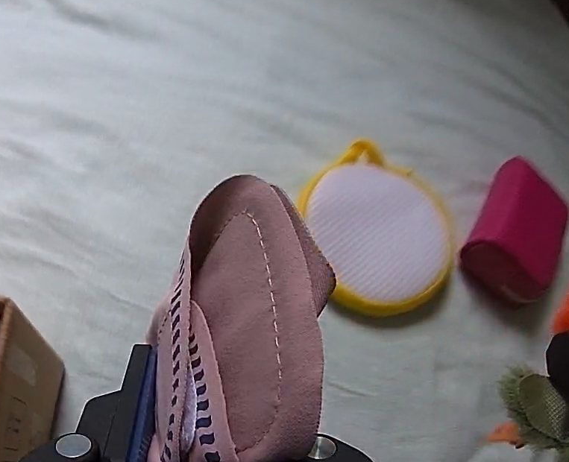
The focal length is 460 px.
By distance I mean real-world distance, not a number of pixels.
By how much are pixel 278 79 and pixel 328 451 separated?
0.319m

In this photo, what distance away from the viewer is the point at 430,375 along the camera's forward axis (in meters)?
0.258

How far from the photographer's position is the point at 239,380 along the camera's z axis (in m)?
0.079

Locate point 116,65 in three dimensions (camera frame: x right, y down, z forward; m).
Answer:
(-0.130, -0.135, 0.334)

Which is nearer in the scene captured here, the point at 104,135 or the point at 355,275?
the point at 355,275

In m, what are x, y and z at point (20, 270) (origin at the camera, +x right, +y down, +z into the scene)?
(-0.156, 0.023, 0.238)

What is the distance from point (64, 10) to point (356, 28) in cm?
27.6

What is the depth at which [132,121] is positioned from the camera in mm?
309

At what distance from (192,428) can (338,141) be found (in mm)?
280

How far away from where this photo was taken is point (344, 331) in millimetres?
263

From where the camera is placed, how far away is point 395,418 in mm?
242

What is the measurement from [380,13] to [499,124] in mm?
162

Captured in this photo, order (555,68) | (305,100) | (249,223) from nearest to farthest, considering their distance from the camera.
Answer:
(249,223) → (305,100) → (555,68)

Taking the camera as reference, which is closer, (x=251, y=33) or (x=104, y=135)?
(x=104, y=135)

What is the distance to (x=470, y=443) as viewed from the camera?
24.1 cm

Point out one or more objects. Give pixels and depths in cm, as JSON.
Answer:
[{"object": "bed", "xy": [46, 102], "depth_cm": 30.3}, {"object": "pink pouch", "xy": [517, 251], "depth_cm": 26.6}]

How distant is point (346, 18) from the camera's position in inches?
16.19

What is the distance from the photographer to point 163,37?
358 millimetres
